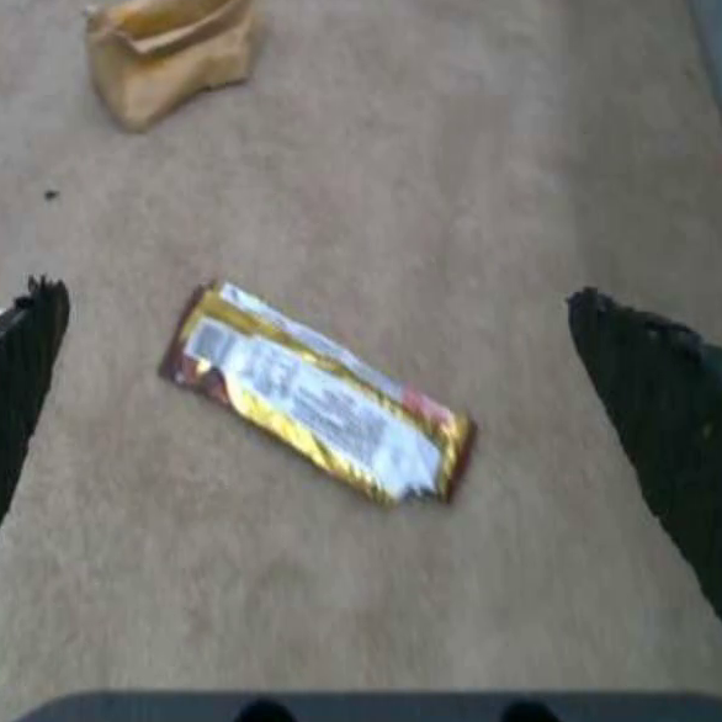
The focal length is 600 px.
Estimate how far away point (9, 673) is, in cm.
32.8
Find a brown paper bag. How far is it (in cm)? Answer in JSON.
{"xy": [168, 44], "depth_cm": 54.3}
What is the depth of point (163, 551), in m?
0.359
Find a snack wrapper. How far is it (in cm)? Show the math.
Pixel: (369, 429)
Edges: (180, 322), (459, 478)
Span in pixels = sqrt((459 - 180)**2 + (478 - 322)**2) = 320 px
True span ~ 20.3 cm
Depth = focal length * true span / span in pixels = 600 * 20.3 / 320 = 38.1 cm
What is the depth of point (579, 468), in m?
0.377
